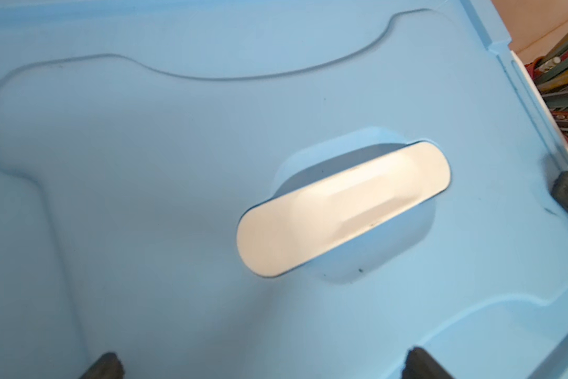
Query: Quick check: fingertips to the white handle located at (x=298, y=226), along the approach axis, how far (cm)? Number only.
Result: 4.9
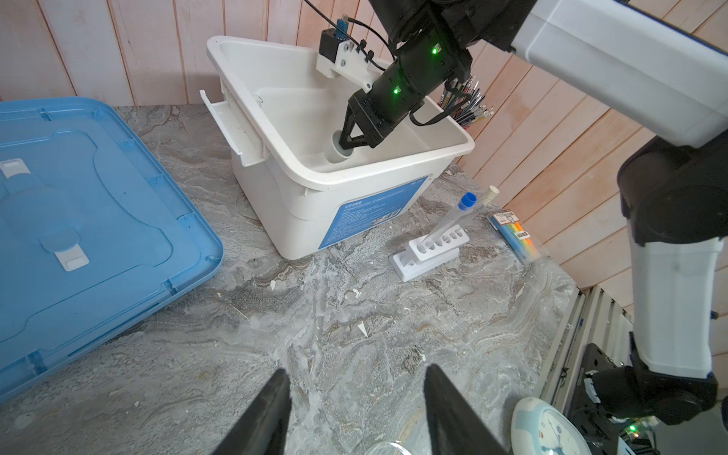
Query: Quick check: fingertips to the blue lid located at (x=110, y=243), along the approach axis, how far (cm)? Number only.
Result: 19.3
